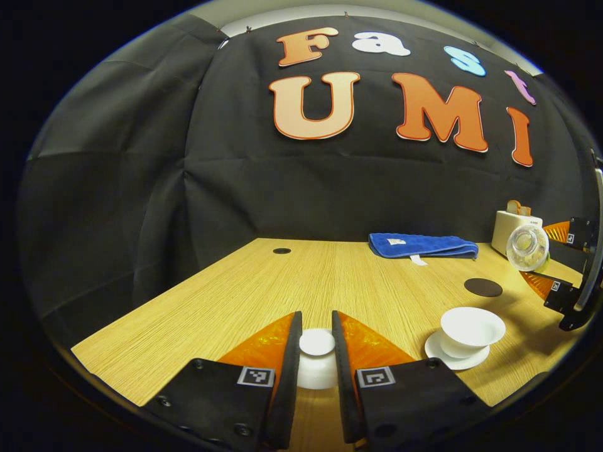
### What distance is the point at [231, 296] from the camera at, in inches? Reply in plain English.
Its depth is about 12.8 in.

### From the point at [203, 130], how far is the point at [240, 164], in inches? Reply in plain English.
~8.5 in

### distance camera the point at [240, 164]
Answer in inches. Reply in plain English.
It's about 25.4 in away.

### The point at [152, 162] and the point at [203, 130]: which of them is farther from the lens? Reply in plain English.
The point at [203, 130] is the farther one.

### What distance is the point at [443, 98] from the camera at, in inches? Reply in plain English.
It's 16.4 in away.

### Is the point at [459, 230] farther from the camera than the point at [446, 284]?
Yes

